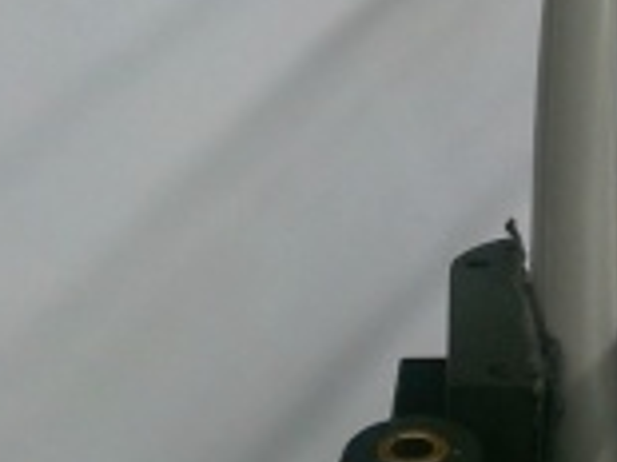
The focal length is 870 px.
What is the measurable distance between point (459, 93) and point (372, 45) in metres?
0.041

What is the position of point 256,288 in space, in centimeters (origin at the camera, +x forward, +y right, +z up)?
(28.8, -1.5, -1.9)

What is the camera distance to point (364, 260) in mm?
286

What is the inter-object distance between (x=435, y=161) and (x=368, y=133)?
0.089ft

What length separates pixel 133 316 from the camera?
0.951 feet

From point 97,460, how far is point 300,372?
0.206 ft

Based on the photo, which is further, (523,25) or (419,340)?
(523,25)

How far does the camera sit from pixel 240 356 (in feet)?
0.907

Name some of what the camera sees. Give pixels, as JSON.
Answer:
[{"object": "grey bar", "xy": [583, 276]}]

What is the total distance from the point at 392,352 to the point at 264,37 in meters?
0.140

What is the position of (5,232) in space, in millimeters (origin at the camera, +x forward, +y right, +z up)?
(313, -98, -1)

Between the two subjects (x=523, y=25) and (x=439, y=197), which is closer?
(x=439, y=197)

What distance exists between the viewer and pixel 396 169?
303 millimetres

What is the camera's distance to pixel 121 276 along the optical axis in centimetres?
29.8

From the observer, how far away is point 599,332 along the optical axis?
0.299ft

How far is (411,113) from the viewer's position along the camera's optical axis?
31.5 cm

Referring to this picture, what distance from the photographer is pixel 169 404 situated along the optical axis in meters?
0.272

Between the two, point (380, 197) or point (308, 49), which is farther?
point (308, 49)
